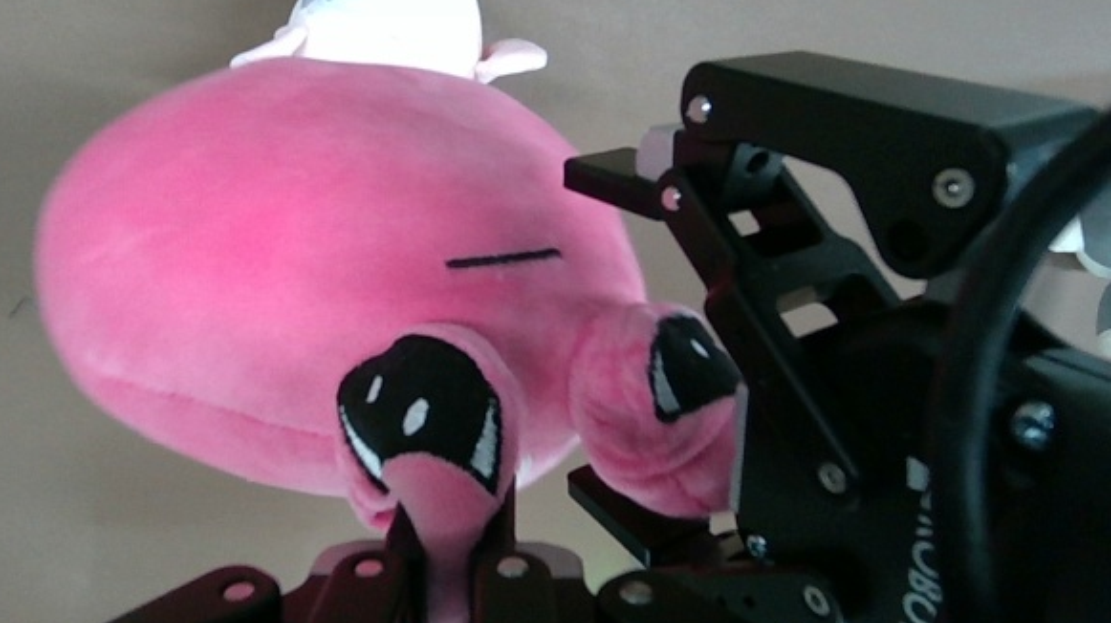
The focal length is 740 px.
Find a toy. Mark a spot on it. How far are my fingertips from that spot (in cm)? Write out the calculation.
Where the fingertips would meet: pixel (458, 540), depth ~ 16.4 cm
Toy: pixel (327, 276), depth ~ 17.7 cm
Forward = object depth - fingertip depth = 17.7 - 16.4 = 1.3 cm
Right of the fingertips ~ -3.2 cm
Down from the fingertips ~ -5.8 cm
Total distance = sqrt(forward**2 + right**2 + down**2) = sqrt(1.3**2 + (-3.2)**2 + (-5.8)**2) = 6.8 cm
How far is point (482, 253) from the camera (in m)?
0.180
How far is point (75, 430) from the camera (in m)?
0.544
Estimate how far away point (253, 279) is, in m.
0.181
